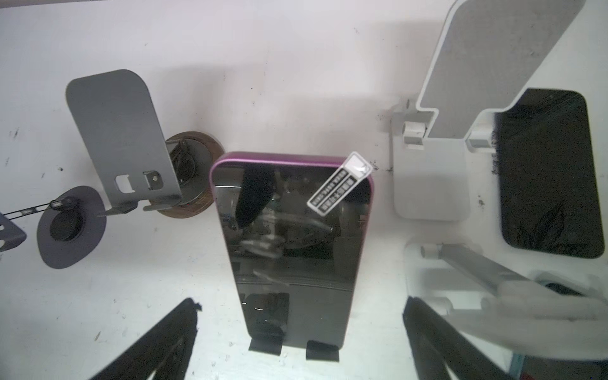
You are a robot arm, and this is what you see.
The straight-line distance between the gripper tips and the black phone located at (549, 171) is 25.5 cm.
Measured in the wrist cam image, the white stand located at (486, 66)'s vertical distance from the end effector's aim line is 9.1 cm up.
Pointing the fingers straight at the dark phone stand located at (323, 350) calls for a shift of 1.7 cm right and 8.5 cm down.
The fingertips would draw even with the white stand located at (486, 66) after a forward move of 8.8 cm.
Moving straight along its axis, the tool tip reaches the level of the dark phone stand located at (323, 350) after 2.8 cm.
Lining my fingers up with the white stand located at (486, 66) takes a sideways move of 11.7 cm right.
